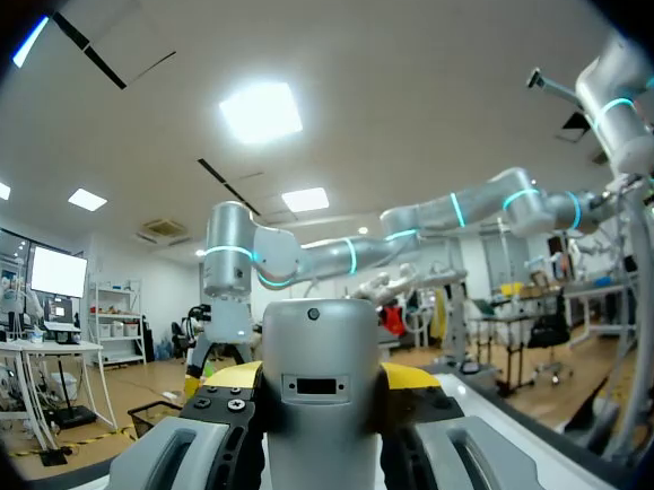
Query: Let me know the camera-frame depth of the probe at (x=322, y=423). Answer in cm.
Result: 7cm from the camera.
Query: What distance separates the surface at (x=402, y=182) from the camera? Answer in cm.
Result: That's 323cm.
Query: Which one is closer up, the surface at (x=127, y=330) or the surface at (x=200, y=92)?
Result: The surface at (x=200, y=92) is closer to the camera.
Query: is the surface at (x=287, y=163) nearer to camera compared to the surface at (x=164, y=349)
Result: yes
